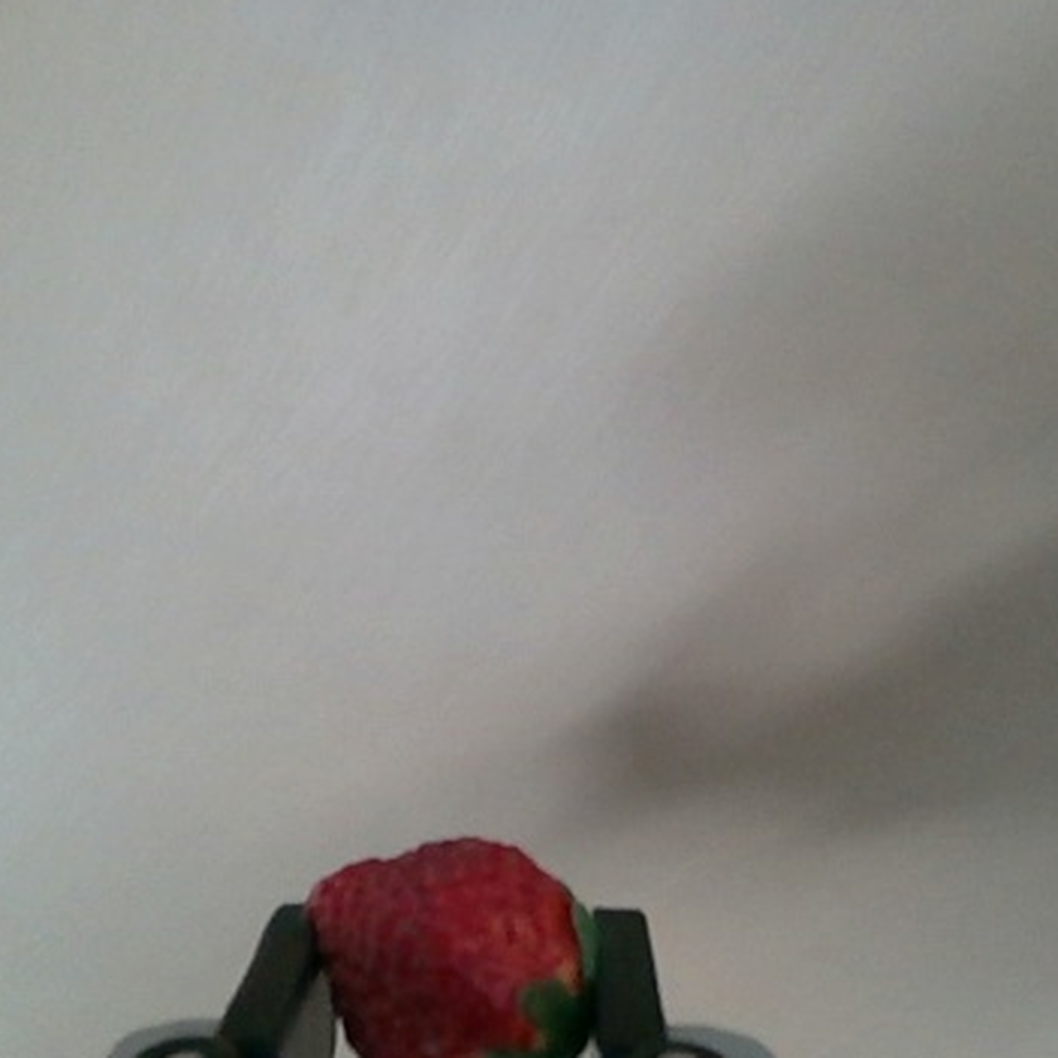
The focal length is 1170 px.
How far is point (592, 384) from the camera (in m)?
0.197
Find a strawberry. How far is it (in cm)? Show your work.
Position in the image: (459, 950)
Edges: (341, 1016), (591, 946)
Size in the image = √((591 − 341)² + (1016 − 946)²) = 260 px
Physical size ≈ 3.2 cm
Distance from the camera = focal length × physical size ÷ size in the image = 1170 × 3.2 ÷ 260 = 14.4 cm
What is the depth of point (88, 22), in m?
0.201
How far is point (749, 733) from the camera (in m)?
0.206
